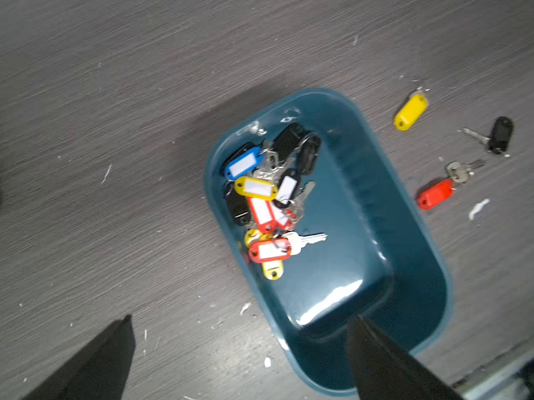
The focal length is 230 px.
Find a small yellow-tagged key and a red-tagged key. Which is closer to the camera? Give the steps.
Small yellow-tagged key: at (415, 106), depth: about 28.5 cm
Red-tagged key: at (268, 250), depth: about 25.9 cm
Comparison: 25.9 < 28.5
Closer to the camera: red-tagged key
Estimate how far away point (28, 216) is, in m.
0.260
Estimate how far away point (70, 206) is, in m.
0.264
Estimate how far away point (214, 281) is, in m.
0.265
